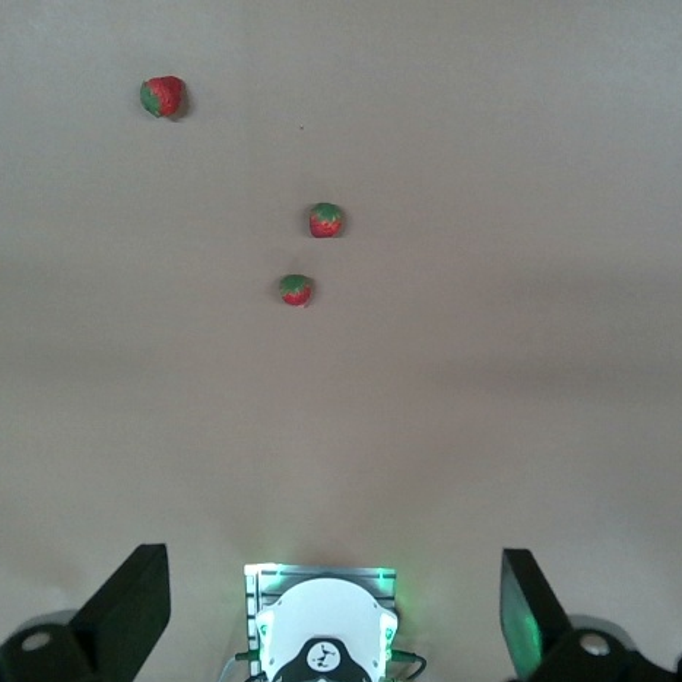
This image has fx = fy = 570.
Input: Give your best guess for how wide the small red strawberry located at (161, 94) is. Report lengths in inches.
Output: Approx. 1.4 inches.
